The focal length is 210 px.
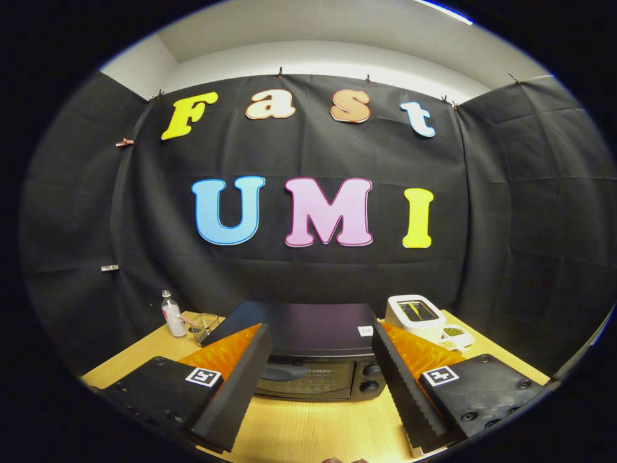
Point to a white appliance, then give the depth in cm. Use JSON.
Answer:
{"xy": [416, 315], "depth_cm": 42.7}

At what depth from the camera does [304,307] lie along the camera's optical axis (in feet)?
1.552

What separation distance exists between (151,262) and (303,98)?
1140mm

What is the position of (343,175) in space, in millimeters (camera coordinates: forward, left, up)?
(848, -144, 269)

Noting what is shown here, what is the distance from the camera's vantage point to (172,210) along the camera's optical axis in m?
0.800

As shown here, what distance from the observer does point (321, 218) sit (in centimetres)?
84.1

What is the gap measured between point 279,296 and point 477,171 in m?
1.264

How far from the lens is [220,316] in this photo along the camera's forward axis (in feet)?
2.658

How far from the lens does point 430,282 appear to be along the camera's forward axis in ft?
2.822

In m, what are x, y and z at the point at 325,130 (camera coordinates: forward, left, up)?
(0.843, -0.069, 0.523)

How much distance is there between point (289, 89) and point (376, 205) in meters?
0.812

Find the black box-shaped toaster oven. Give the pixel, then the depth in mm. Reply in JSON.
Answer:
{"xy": [315, 360], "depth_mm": 259}

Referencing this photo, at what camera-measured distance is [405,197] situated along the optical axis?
0.860m

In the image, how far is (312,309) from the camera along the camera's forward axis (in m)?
0.454

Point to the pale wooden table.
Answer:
[315, 431]

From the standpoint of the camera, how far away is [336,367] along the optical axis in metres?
0.258

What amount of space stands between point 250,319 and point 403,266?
27.93 inches

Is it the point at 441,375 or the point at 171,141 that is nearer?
the point at 441,375

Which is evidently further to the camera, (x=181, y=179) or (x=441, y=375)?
(x=181, y=179)
